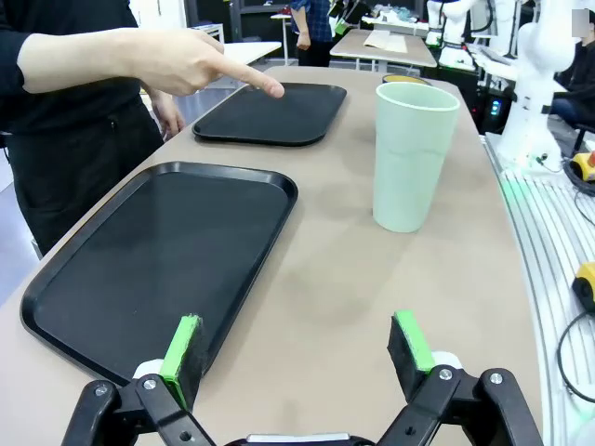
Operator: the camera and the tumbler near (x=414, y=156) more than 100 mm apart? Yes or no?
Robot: Yes
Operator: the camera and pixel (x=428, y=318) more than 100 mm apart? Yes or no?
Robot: Yes
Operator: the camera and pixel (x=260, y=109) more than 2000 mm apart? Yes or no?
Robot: No
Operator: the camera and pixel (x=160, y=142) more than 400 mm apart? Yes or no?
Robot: Yes
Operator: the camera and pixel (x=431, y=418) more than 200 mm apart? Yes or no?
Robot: No
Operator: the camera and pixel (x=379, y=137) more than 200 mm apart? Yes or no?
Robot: Yes
